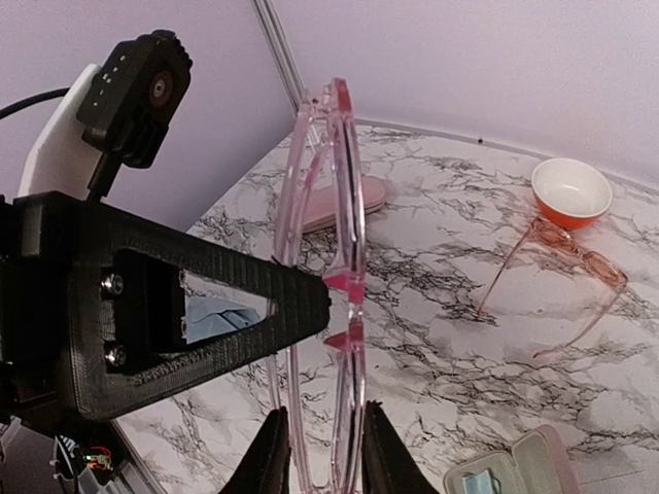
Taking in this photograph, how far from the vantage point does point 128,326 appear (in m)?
0.092

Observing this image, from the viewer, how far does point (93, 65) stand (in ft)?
0.353

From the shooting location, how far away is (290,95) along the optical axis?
81.9cm

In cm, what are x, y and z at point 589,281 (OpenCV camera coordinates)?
(33.0, 4.5, 34.9)

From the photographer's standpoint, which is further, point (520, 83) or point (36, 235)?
point (520, 83)

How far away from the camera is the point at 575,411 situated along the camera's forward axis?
0.267 metres

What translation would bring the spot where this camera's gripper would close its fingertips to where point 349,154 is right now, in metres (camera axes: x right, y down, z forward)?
(0.008, -0.081, 0.019)

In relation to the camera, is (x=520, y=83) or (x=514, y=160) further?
(x=514, y=160)

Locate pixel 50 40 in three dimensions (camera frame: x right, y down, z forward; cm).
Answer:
(-42.8, -32.3, 38.4)

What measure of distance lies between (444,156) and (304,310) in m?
0.549

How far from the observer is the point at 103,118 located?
4.13 inches

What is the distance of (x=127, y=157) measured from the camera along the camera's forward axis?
0.120 m

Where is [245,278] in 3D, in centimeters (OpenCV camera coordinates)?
(-2.1, 0.9, 9.8)

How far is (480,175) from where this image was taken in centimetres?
52.1

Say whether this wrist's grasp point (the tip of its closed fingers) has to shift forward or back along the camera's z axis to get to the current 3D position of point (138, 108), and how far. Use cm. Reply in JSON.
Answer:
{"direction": "forward", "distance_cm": 2.2}

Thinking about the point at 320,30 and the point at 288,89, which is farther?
the point at 288,89

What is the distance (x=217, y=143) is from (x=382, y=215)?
40.1cm

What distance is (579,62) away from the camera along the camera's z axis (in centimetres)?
37.9

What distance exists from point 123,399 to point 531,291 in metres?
0.421

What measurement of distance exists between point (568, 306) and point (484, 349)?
11.9cm

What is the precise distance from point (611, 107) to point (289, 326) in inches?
22.92

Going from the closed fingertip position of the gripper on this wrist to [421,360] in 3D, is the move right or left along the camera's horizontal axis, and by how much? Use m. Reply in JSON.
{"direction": "right", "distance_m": 0.109}

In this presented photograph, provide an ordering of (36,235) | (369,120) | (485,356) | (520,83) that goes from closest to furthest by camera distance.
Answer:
(36,235), (485,356), (520,83), (369,120)

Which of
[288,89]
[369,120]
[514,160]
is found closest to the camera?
[514,160]

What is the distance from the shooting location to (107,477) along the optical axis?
1.131 ft

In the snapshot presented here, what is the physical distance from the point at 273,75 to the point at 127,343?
796 mm

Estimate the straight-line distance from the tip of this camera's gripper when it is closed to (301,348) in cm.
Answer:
33.4
